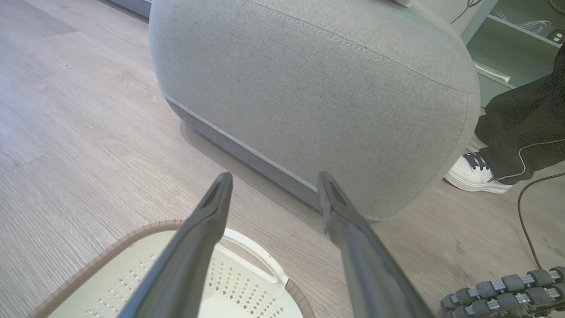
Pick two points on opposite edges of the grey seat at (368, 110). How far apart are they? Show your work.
Real size ≈ 52.4 cm
Edges: (173, 110), (479, 110)
Apparent size = 479 - 173 = 306 px
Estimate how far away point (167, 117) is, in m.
0.589
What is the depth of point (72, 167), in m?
0.426
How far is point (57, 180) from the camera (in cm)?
39.9
